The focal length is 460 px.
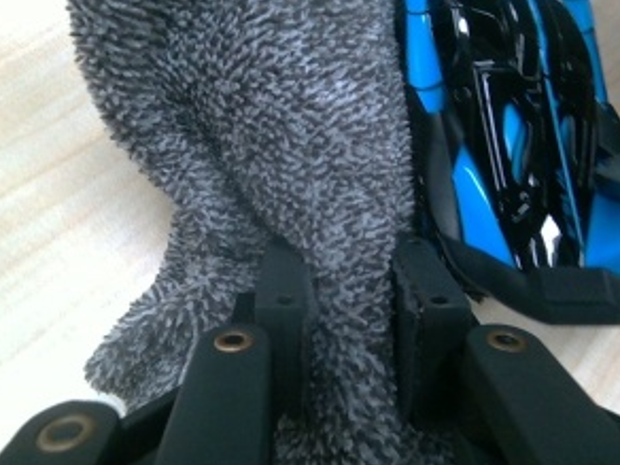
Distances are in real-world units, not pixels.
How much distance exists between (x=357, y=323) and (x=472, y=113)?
6.8 centimetres

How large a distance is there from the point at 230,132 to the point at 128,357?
0.048 m

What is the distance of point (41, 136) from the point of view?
0.416 ft

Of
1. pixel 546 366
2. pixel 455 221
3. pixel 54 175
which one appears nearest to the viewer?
pixel 546 366

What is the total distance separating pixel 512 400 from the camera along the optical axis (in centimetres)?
5.4

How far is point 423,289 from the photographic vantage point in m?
0.075

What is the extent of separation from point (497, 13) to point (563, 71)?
23 mm

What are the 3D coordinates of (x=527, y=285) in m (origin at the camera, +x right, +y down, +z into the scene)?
(0.048, 0.012, 0.102)

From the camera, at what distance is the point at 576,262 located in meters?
0.111

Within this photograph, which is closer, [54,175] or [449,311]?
[449,311]

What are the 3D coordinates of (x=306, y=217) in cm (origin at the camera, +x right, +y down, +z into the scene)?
(-0.1, -0.3, 8.2)

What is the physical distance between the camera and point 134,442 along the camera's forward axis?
59 millimetres

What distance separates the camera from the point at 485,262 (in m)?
0.102

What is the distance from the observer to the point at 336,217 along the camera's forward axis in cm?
8.3

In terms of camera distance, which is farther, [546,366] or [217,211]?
[217,211]

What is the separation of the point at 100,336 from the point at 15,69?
3.26 inches

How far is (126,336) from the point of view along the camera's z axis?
0.294 ft

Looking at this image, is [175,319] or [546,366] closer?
[546,366]

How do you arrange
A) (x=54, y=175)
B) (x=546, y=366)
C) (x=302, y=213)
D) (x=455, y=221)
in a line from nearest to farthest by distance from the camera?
(x=546, y=366) → (x=302, y=213) → (x=455, y=221) → (x=54, y=175)

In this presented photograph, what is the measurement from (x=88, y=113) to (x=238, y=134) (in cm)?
7.2

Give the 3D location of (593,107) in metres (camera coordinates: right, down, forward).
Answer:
(0.075, -0.033, 0.123)

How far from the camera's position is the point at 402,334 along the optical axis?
3.06 inches

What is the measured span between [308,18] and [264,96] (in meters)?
0.017
